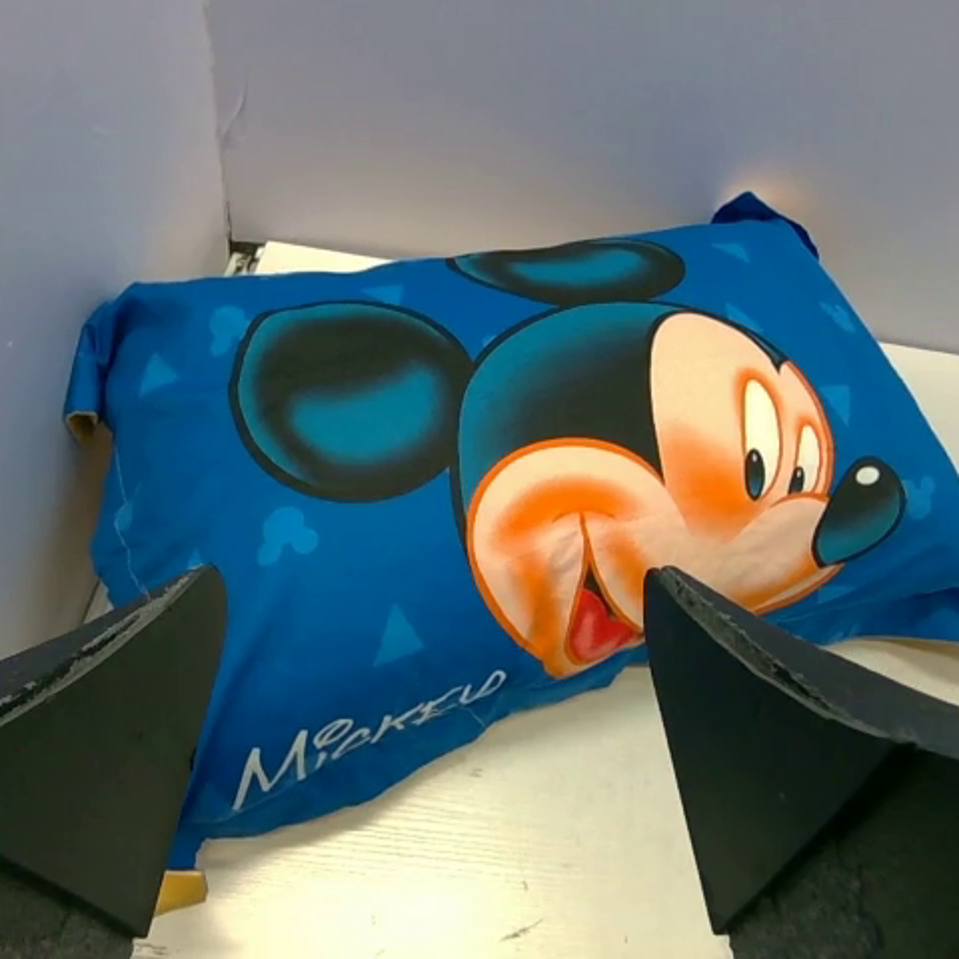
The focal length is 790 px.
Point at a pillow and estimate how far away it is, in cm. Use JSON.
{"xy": [434, 464], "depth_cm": 46.8}
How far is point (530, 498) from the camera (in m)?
0.473
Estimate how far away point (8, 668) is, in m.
0.096
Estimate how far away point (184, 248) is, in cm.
74.7
